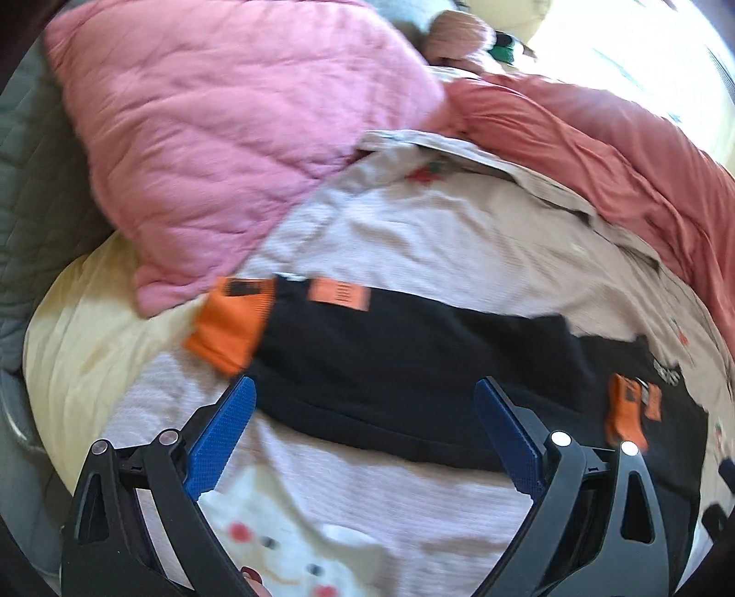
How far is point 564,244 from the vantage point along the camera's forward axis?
326 millimetres

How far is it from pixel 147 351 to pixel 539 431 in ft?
0.81

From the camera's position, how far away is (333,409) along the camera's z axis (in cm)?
16.6

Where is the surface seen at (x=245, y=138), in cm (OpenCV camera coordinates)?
(-11.4, -15.7, 22.1)

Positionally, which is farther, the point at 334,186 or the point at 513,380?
the point at 334,186

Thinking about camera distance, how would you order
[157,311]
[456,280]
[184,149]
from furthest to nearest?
1. [456,280]
2. [157,311]
3. [184,149]

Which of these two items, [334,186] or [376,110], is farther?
[376,110]

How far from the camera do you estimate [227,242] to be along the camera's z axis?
23.9cm

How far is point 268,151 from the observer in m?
0.24

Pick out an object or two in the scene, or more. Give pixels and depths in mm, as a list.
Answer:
- orange cuff [230,322]: 171 mm

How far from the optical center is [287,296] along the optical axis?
0.656ft

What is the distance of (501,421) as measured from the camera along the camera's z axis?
8.2 cm

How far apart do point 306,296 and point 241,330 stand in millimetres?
56

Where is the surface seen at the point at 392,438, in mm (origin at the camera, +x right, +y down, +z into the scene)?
(18, 84, 161)

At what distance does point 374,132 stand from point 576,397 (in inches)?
15.86

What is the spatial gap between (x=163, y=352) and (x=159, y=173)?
0.14 m

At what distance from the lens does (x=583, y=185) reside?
370 mm

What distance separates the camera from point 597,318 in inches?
10.36
